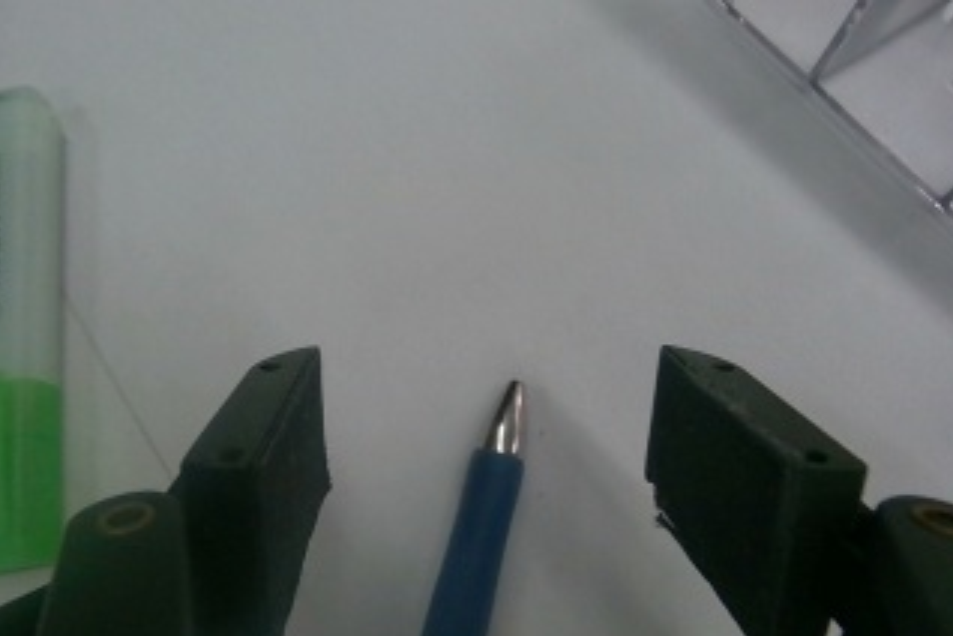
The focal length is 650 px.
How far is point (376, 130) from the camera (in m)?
0.167
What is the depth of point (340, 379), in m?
0.148
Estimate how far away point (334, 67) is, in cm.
17.4
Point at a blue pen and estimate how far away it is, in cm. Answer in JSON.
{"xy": [472, 553], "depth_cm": 12.5}
